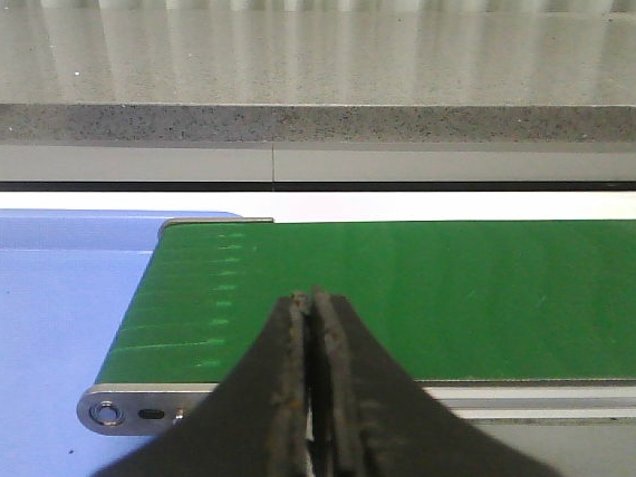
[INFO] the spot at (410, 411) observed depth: 74 mm.
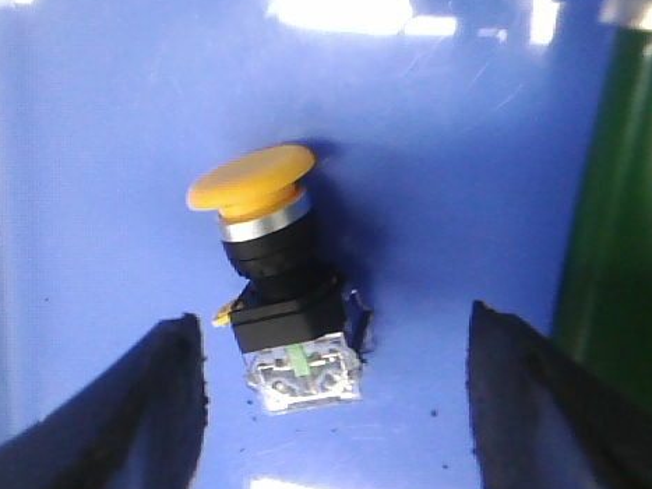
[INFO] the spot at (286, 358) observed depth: 205 mm.
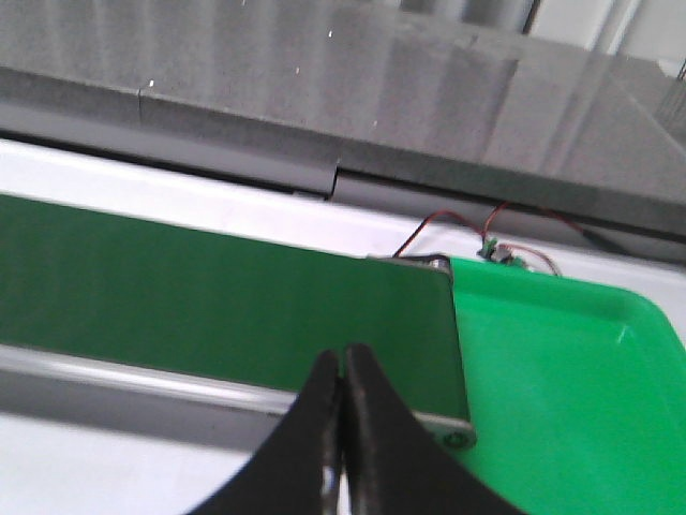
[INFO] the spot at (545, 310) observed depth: 538 mm.
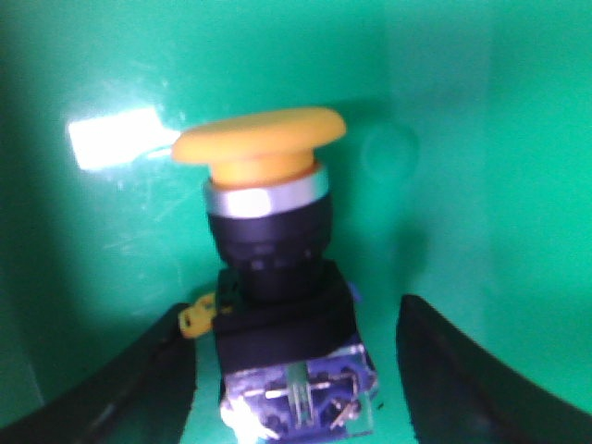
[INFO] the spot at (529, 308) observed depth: 143 mm.
